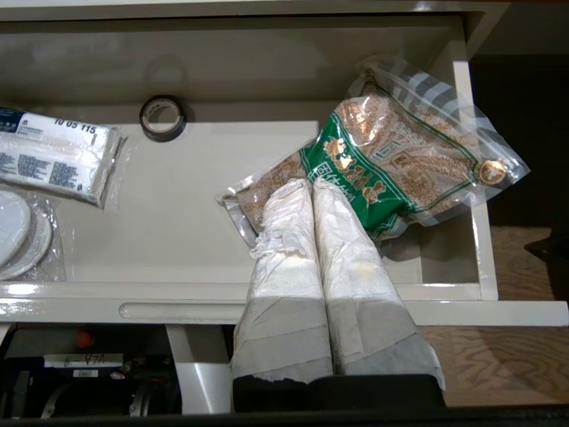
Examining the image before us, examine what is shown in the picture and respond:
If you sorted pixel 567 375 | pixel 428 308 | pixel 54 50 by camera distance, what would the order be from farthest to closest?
1. pixel 567 375
2. pixel 54 50
3. pixel 428 308

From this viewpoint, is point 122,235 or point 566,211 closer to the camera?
point 122,235

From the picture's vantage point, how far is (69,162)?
485 mm

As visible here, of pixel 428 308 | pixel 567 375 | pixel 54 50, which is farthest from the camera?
pixel 567 375

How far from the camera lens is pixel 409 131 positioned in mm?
400

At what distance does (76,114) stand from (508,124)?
938 mm

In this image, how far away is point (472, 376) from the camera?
819 millimetres

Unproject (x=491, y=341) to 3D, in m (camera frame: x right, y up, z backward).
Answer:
(0.452, -0.281, -0.830)

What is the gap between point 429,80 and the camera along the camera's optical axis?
39.2 centimetres

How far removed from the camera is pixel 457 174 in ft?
1.163

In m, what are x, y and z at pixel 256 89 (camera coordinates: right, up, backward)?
(-0.036, 0.164, -0.509)

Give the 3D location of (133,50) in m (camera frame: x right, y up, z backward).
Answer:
(-0.167, 0.180, -0.420)

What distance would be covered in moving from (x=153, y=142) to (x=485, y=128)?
409mm

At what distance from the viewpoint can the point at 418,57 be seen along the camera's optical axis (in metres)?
0.428

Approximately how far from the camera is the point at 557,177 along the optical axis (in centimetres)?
90.8

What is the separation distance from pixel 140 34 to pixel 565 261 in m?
0.970

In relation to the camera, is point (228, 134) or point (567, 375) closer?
point (228, 134)

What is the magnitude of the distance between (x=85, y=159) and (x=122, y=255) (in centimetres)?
13.2

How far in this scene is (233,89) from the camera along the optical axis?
0.509m

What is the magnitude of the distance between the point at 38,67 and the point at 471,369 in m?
0.942

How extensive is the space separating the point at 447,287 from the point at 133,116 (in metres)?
0.459

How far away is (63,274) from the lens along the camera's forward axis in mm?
491
